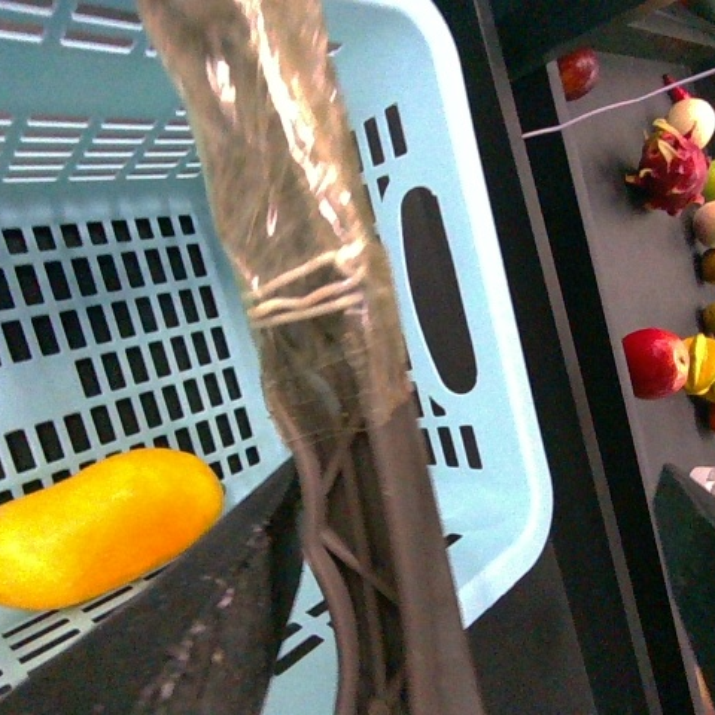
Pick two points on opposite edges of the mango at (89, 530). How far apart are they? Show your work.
Actual size ~ 6.4 cm
Edges: (66, 478), (117, 592)
Apparent size = sqrt((117 - 66)**2 + (592 - 478)**2) = 125 px
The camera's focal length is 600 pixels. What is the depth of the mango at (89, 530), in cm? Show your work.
Distance = focal length * actual size / apparent size = 600 * 6.4 / 125 = 30.7 cm
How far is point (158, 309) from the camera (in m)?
0.365
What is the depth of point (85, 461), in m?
0.327
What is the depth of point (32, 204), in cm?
32.0
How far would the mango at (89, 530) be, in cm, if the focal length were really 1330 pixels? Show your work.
Distance = focal length * actual size / apparent size = 1330 * 6.4 / 125 = 68.1 cm
